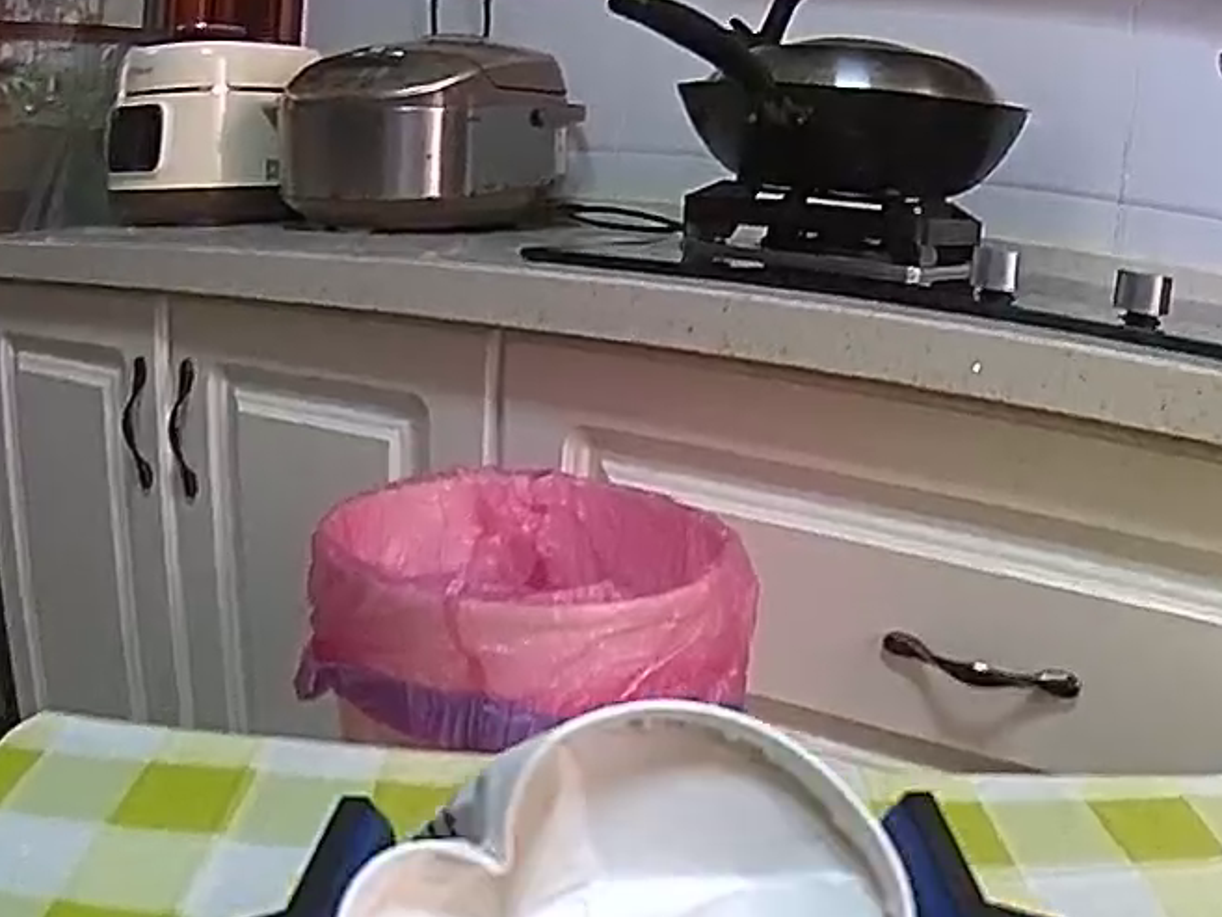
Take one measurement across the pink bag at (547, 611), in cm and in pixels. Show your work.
Physical size ≈ 23.8 cm
Opposite edges: (309, 606), (755, 616)
Size in the image = √((755 − 309)² + (616 − 606)²) = 446 px
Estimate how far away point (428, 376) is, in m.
0.86
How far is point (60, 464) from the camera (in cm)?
113.8
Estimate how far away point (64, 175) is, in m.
1.43
